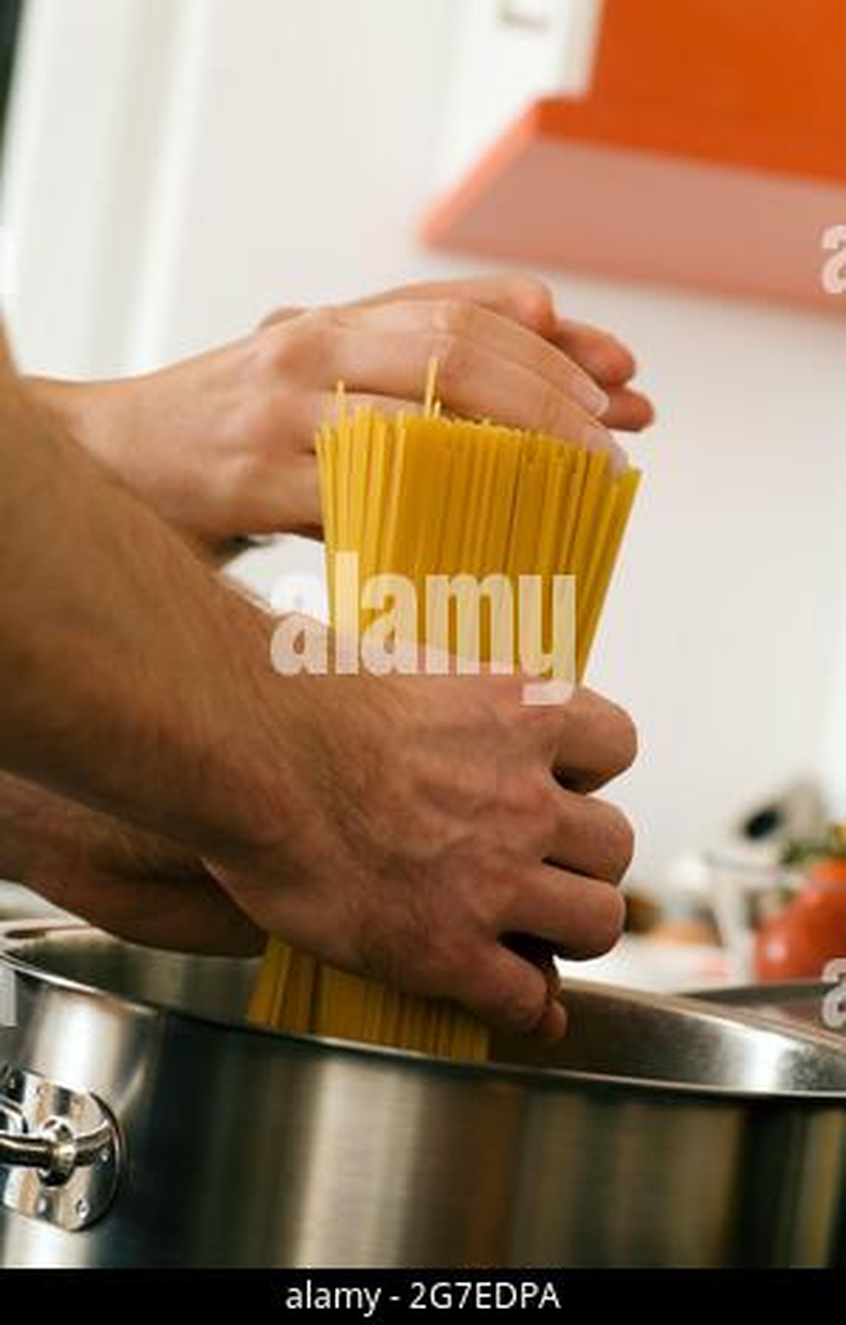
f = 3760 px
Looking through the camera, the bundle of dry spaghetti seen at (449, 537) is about 1189 mm away.
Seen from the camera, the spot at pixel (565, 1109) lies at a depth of 1027 mm.
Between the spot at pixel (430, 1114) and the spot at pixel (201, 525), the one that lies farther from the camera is the spot at pixel (201, 525).
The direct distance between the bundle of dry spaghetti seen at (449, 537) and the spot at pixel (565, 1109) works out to 231 mm.
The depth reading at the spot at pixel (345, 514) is 1215 mm.
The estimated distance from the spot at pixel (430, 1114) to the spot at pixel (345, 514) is 259 mm.
